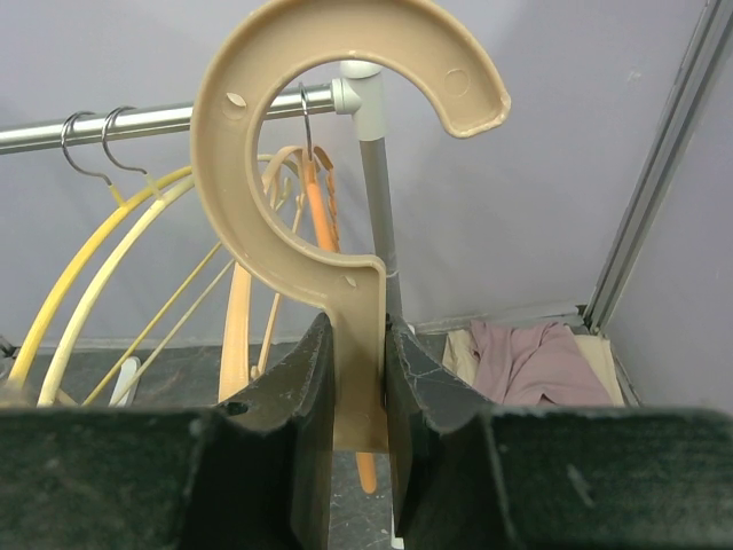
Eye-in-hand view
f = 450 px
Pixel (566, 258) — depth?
Roughly 762 millimetres.
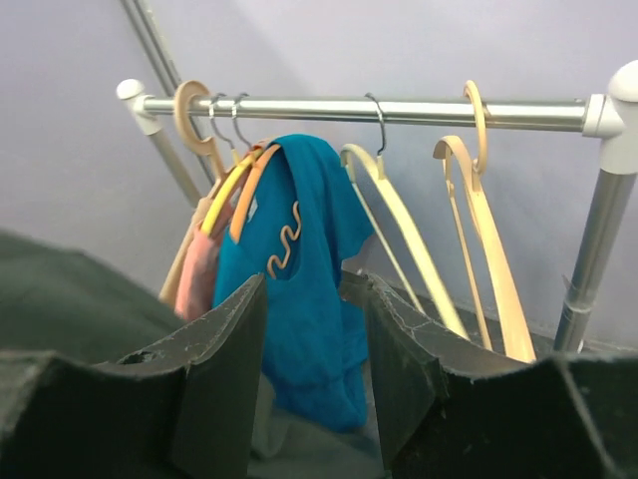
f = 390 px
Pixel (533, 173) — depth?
Roughly 510 millimetres.
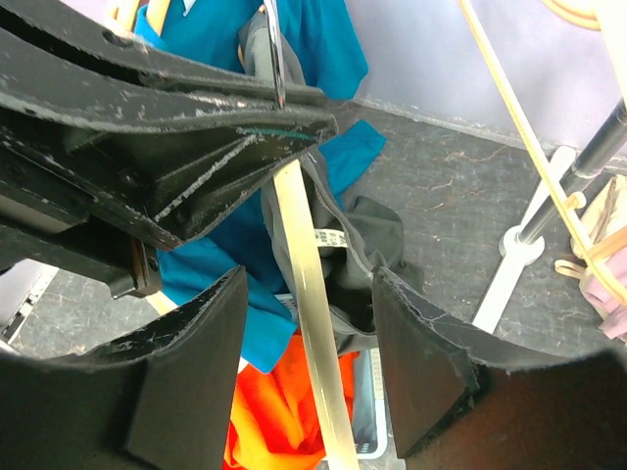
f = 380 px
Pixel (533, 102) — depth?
Roughly 573 millimetres.
